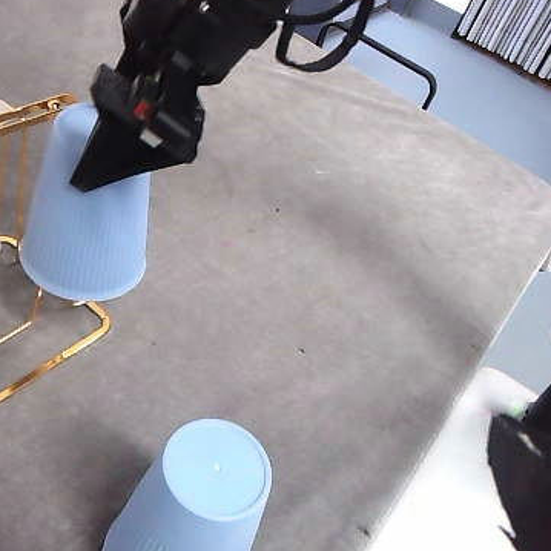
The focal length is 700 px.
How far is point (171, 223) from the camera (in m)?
0.671
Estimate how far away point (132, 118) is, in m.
0.377
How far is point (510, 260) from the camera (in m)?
0.784
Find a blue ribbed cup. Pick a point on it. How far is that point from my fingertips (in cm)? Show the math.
Where the fingertips would meet: pixel (236, 439), depth ≈ 12.3 cm
Blue ribbed cup: pixel (85, 240), depth ≈ 43.2 cm
Forward = object depth − fingertip depth = 43.2 − 12.3 = 30.9 cm
Right of the fingertips ≈ -9.1 cm
Down from the fingertips ≈ -5.0 cm
Total distance = √(forward² + right² + down²) = √(30.9² + (-9.1)² + (-5.0)²) = 32.6 cm
